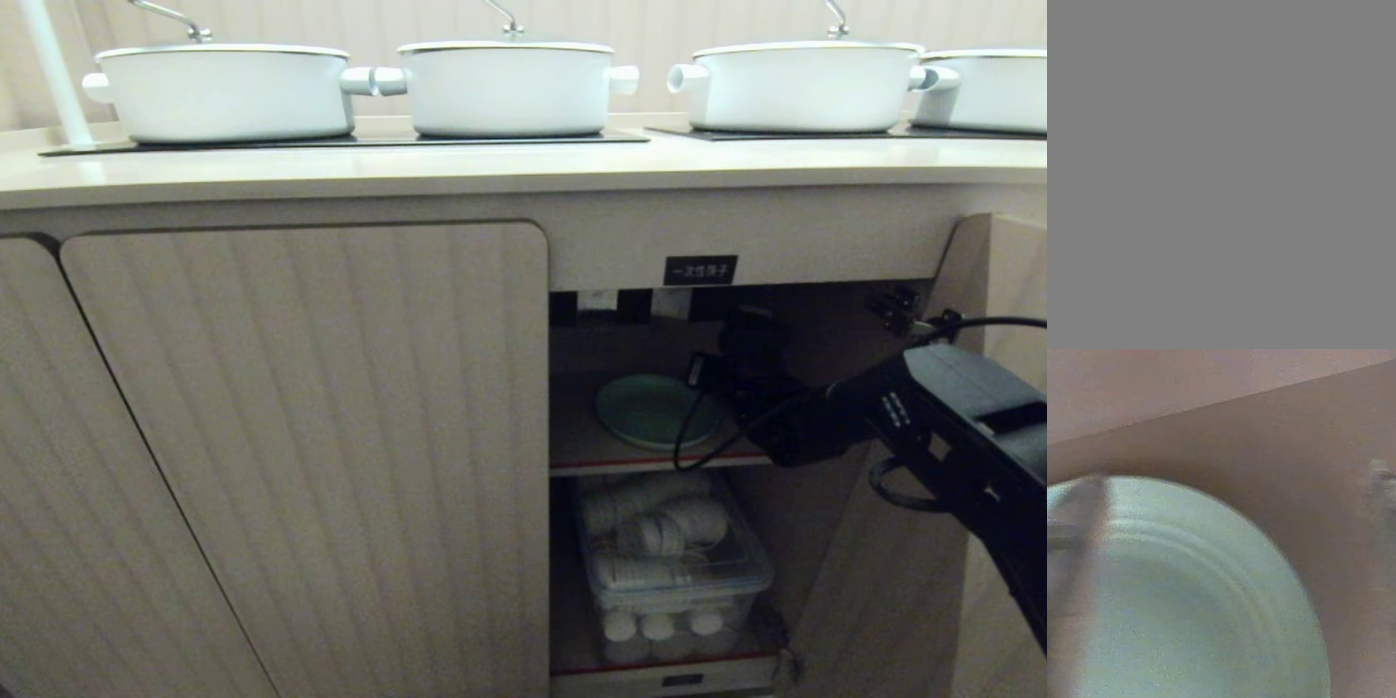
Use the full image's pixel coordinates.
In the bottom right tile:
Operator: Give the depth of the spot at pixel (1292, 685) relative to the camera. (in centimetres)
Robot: 21.0 cm
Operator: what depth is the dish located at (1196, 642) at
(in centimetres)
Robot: 23.1 cm
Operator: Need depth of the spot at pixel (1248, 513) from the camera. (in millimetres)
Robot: 275 mm
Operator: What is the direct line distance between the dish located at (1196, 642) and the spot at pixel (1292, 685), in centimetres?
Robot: 4.6 cm
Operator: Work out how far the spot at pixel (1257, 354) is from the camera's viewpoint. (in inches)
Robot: 12.3 in
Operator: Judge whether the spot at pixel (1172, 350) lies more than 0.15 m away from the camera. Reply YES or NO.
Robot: YES
